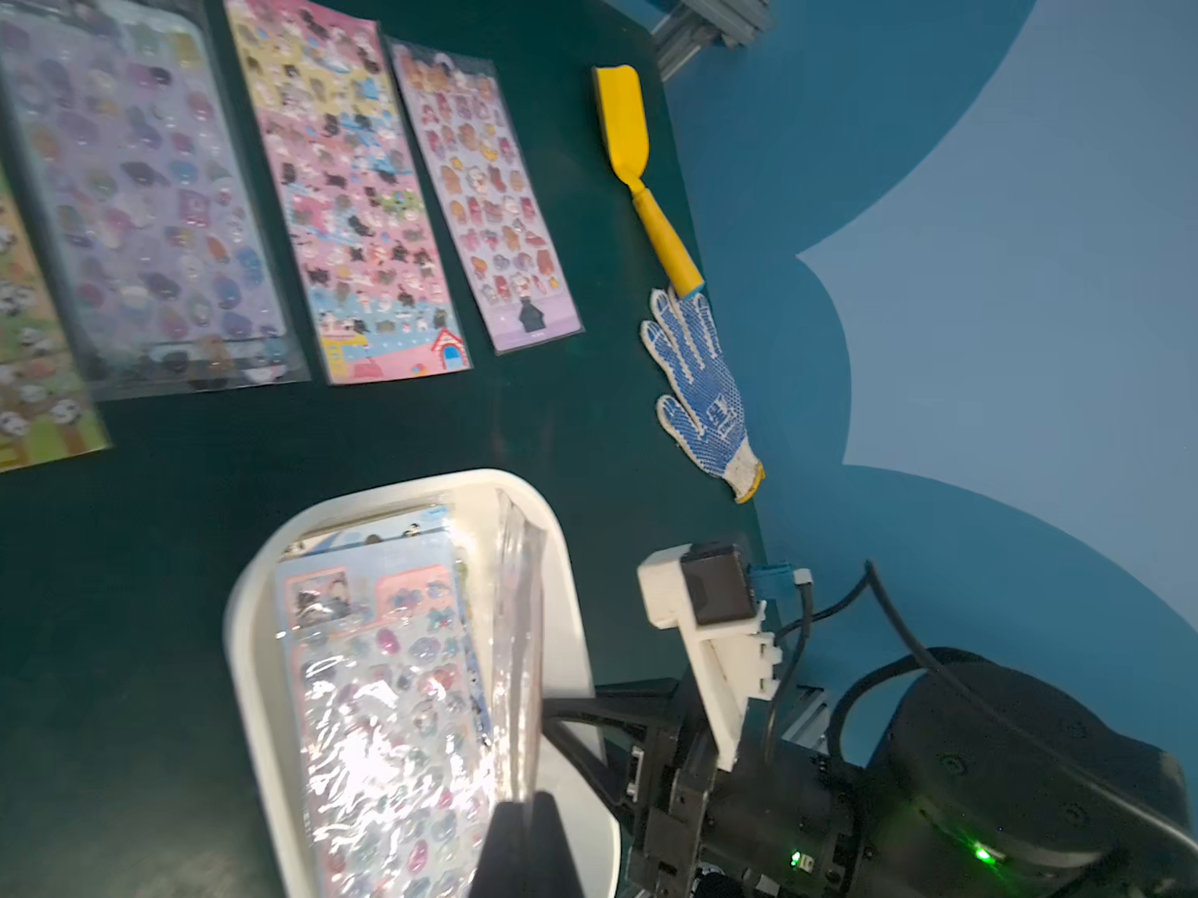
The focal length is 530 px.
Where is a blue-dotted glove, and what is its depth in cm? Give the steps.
Position in the image: (701, 416)
Endpoints: (660, 291), (723, 479)
Apparent size = sqrt((723 - 660)^2 + (479 - 291)^2) = 198 px
Physical size ≈ 18.9 cm
Depth = focal length * physical size / apparent size = 530 * 18.9 / 198 = 50.6 cm
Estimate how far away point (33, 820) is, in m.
0.204
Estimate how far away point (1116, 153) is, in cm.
40.7
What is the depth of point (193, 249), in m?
0.262
